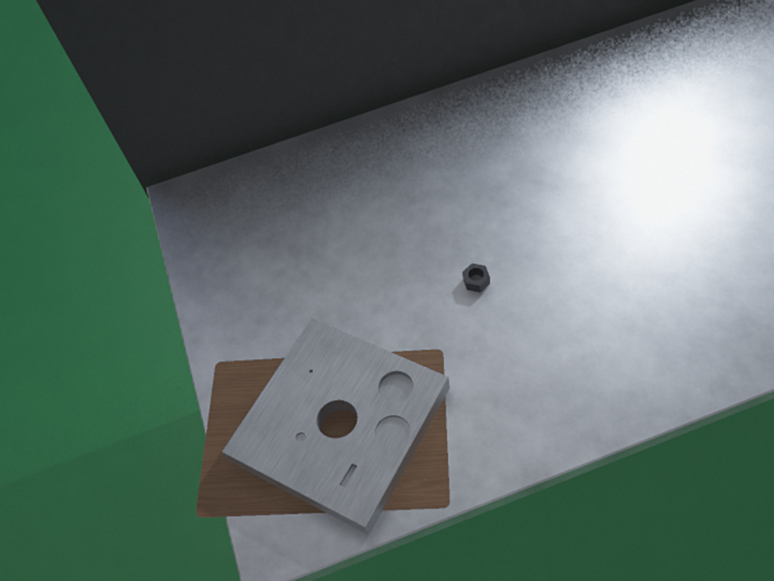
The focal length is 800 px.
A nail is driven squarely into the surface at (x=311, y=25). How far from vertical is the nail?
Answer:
90 deg.
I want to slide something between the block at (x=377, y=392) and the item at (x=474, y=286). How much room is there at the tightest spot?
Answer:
136 mm.
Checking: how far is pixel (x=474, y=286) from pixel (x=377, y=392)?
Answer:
196 mm.
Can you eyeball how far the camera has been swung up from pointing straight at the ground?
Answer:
34 deg.
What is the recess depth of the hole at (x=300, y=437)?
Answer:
3 mm.
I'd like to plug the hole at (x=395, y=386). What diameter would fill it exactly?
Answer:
42 mm.
